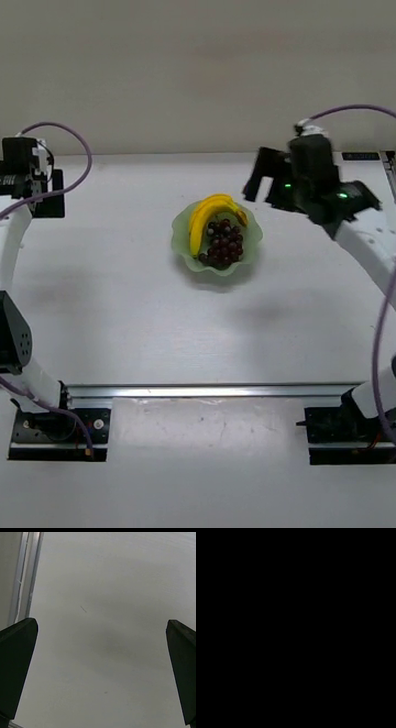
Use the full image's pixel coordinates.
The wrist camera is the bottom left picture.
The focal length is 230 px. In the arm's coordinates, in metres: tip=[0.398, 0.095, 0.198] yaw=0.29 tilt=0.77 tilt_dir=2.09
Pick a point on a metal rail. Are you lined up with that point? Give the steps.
Metal rail: pixel (33, 542)
Going straight down, the gripper lands at: (134, 592)
Gap right in the image ~ -0.161 m
Gap up in the image ~ 0.073 m
Image right, in the arm's axes = (cos(yaw), sin(yaw)) = (cos(0.29), sin(0.29)) = (0.958, 0.286)
Image up, in the arm's axes = (-sin(yaw), cos(yaw)) = (-0.286, 0.958)
Move = gap right * image right + gap up * image up = -0.161 * (0.958, 0.286) + 0.073 * (-0.286, 0.958) = (-0.175, 0.024) m
New position = tip + move = (0.398, 0.095) + (-0.175, 0.024) = (0.223, 0.119) m
Length of the move = sqrt((-0.175)**2 + 0.024**2) = 0.177 m
Lined up (within 0.02 m)? 0.177 >= 0.02, so no
